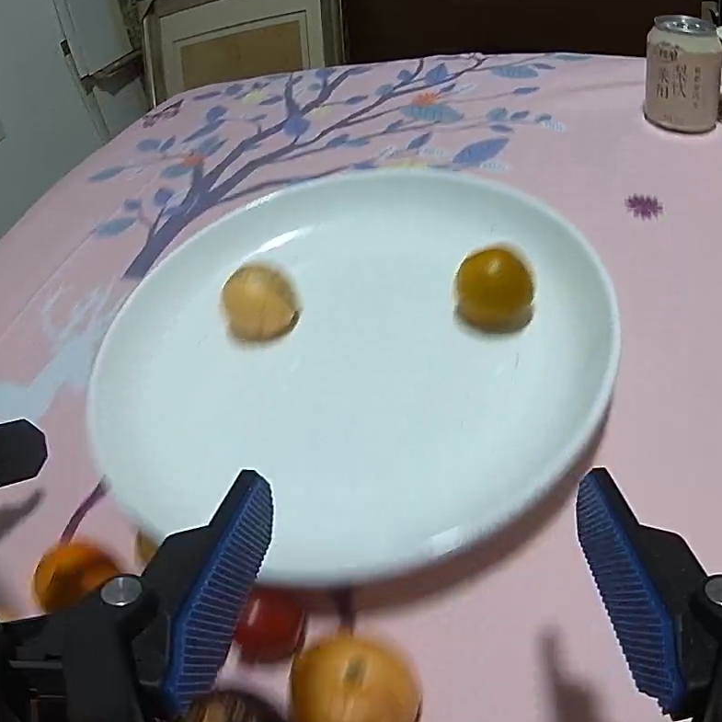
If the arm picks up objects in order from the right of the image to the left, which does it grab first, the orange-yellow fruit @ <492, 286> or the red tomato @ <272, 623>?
The orange-yellow fruit.
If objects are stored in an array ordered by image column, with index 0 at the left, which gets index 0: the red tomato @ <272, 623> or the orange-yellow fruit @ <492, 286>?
The red tomato.
